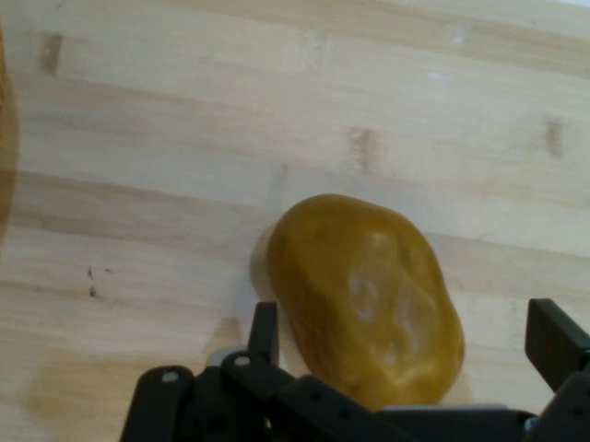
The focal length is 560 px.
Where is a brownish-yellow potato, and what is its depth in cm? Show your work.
Location: (355, 273)
Edge pixels: (294, 334), (440, 270)
Size in pixels = sqrt((440 - 294)**2 + (334 - 270)**2) = 159 px
True size ~ 6.1 cm
Depth = focal length * true size / size in pixels = 560 * 6.1 / 159 = 21.5 cm
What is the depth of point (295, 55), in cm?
27.6
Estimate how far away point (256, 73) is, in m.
0.27
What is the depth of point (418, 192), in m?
0.27
